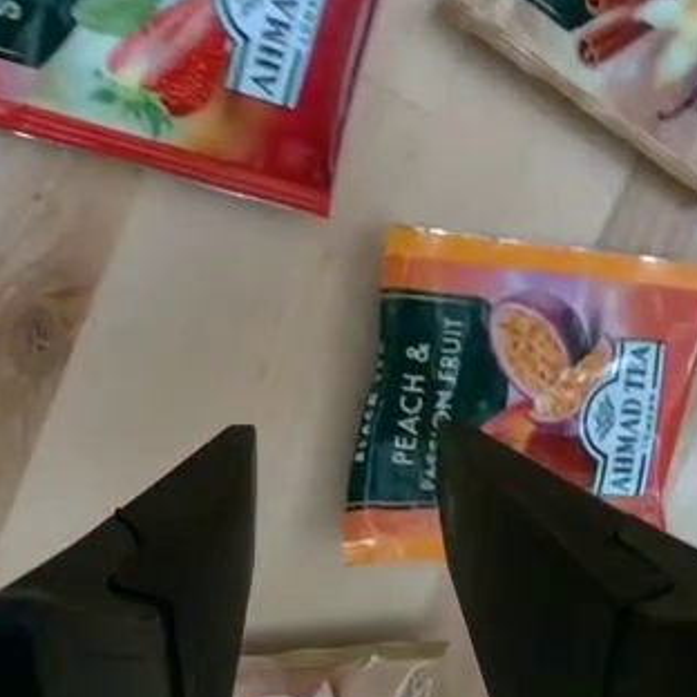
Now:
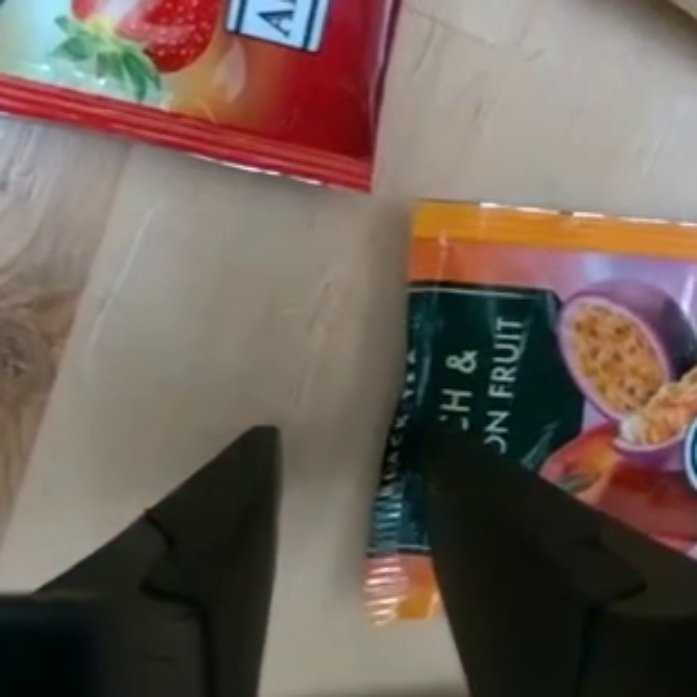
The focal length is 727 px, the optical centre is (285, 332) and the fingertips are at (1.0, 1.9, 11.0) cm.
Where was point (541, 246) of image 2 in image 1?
[476, 264]
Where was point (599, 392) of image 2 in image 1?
[519, 375]
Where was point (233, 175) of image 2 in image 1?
[223, 199]
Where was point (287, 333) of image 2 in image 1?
[259, 325]
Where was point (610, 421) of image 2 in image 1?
[527, 398]
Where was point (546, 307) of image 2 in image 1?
[480, 310]
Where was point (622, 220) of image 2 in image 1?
[532, 245]
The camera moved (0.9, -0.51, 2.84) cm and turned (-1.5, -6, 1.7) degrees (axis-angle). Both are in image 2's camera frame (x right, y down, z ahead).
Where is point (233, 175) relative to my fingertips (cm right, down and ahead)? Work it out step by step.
In image 1: (223, 199)
Lens distortion: small
With the camera's turn undone = (223, 199) rotated by (1.5, 6, -1.7) degrees = (295, 181)
Parallax in x = 295 - 233 = 62 px
Pixels from centre = 295 - 285 = 10 px
Depth = (focal length * move right - pixels from centre * move ahead) / parallax = (727 * 0.9 - 10 * 2.84) / 62 = (654.3 - 28.4) / 62 = 625.9 / 62 = 10.1 cm
Right of the camera = (x - centre x) * depth / focal length = (233 - 285) * 10.1 / 727 = -0.7 cm
Down from the camera = (y - centre y) * depth / focal length = (175 - 332) * 10.1 / 727 = -2.2 cm
From the fingertips = (right, down, depth) - fingertips = (-0.7, -2.2, 10.1) - (1.0, 1.9, 11.0) = (-1.7, -4.1, -0.9) cm
If I closed now, would that point be between the fingertips? no
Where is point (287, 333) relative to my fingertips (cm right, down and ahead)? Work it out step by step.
In image 1: (259, 325)
Lens distortion: small
With the camera's turn undone = (259, 325) rotated by (1.5, 6, -1.7) degrees = (335, 306)
Parallax in x = 335 - 287 = 48 px
Pixels from centre = 335 - 285 = 50 px
Depth = (focal length * move right - pixels from centre * move ahead) / parallax = (727 * 0.9 - 50 * 2.84) / 48 = (654.3 - 142) / 48 = 512.3 / 48 = 10.7 cm
Right of the camera = (x - centre x) * depth / focal length = (287 - 285) * 10.7 / 727 = 0.0 cm
Down from the camera = (y - centre y) * depth / focal length = (333 - 332) * 10.7 / 727 = 0.0 cm
From the fingertips = (right, down, depth) - fingertips = (0.0, 0.0, 10.7) - (1.0, 1.9, 11.0) = (-1.0, -1.9, -0.3) cm
If I closed now, would that point be between the fingertips? no
